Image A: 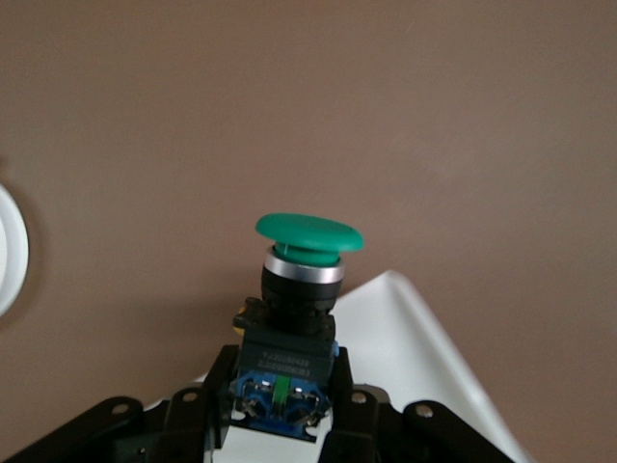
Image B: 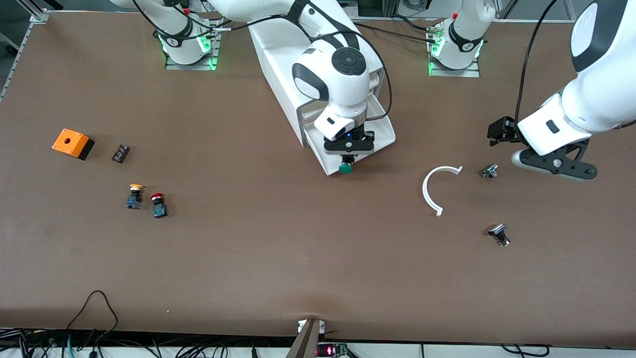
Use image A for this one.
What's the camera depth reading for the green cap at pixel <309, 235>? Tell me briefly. Estimated at 12.9 cm.
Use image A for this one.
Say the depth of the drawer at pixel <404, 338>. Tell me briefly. Looks like 31.6 cm.
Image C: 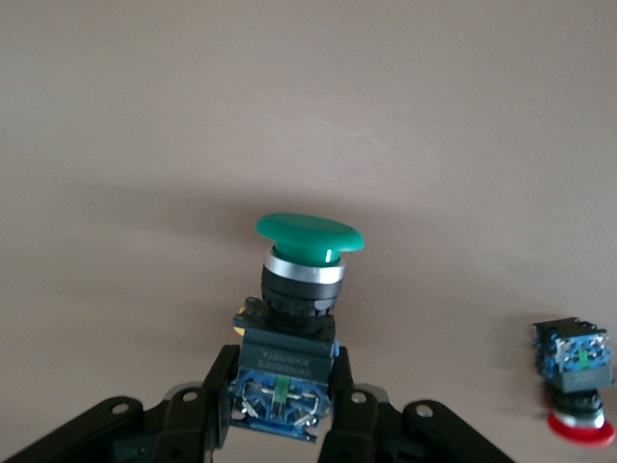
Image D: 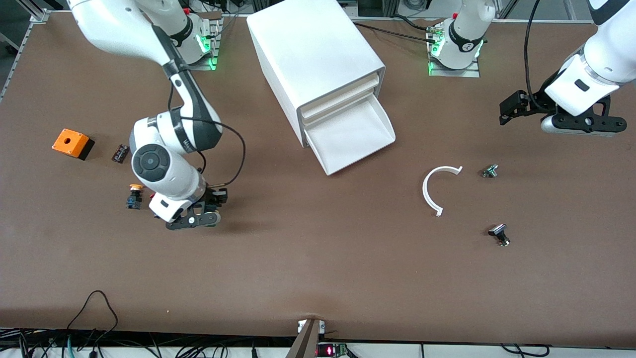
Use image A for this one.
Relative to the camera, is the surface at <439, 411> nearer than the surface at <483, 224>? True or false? true
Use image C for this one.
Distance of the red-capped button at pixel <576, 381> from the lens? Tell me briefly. Approximately 24.5 cm.
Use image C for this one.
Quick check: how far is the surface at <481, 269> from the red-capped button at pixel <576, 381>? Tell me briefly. About 9.3 cm apart.
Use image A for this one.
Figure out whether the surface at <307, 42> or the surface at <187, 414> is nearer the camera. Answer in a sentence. It's the surface at <187, 414>.
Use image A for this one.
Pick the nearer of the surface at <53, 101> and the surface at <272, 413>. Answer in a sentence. The closer one is the surface at <272, 413>.
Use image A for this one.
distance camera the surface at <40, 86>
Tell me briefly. Around 34.5 cm.
